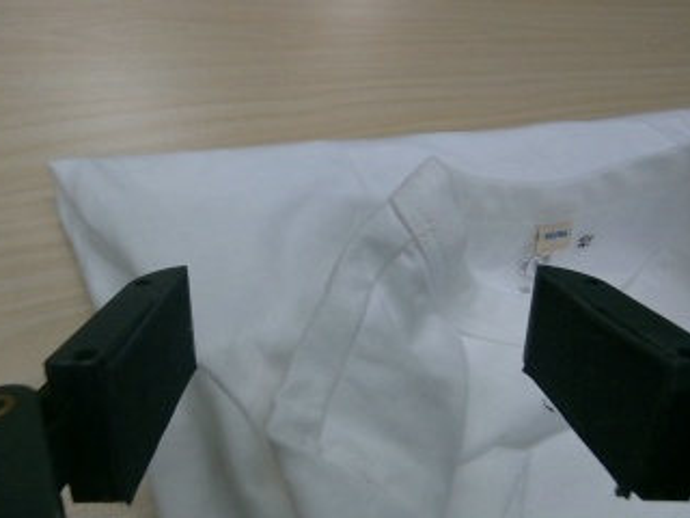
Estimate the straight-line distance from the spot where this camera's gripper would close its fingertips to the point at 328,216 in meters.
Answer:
0.07

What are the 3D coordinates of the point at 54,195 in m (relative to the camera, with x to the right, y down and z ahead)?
(-0.105, -0.023, 0.164)

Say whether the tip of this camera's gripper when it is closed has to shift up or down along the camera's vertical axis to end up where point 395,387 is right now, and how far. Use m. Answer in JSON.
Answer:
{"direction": "down", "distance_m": 0.023}

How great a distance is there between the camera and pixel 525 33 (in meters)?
0.34

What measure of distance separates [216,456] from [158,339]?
6.4 cm

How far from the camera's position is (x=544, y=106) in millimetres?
279

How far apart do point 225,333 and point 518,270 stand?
119 mm

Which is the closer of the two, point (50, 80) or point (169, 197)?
point (169, 197)

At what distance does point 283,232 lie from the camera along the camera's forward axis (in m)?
0.17

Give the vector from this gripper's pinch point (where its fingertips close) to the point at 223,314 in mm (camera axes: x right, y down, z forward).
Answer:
(-41, 9, 27)

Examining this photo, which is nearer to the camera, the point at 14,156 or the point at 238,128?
the point at 14,156

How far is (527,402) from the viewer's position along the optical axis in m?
0.14

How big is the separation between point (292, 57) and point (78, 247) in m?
0.16

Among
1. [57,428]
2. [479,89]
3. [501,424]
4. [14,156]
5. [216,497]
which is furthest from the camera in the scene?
[479,89]

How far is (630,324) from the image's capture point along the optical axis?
0.244 ft

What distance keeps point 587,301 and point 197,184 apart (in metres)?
0.14

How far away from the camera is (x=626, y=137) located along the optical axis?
0.26m

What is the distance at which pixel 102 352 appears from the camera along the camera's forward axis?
63 millimetres

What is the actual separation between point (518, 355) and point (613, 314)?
0.09 metres

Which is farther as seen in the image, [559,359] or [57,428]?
[559,359]

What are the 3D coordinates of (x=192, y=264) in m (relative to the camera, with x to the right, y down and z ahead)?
(-0.051, 0.002, 0.155)

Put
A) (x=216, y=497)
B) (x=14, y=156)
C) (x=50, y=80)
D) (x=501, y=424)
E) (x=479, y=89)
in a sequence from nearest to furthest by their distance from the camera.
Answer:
(x=216, y=497), (x=501, y=424), (x=14, y=156), (x=50, y=80), (x=479, y=89)

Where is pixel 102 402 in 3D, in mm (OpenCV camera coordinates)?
(-33, 20, 62)

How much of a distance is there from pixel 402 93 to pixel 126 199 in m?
0.15

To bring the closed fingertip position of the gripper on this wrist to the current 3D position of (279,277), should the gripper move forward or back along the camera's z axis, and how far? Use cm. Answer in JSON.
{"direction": "forward", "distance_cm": 4.6}

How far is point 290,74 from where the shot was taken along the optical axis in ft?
0.79

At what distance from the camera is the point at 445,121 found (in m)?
0.25
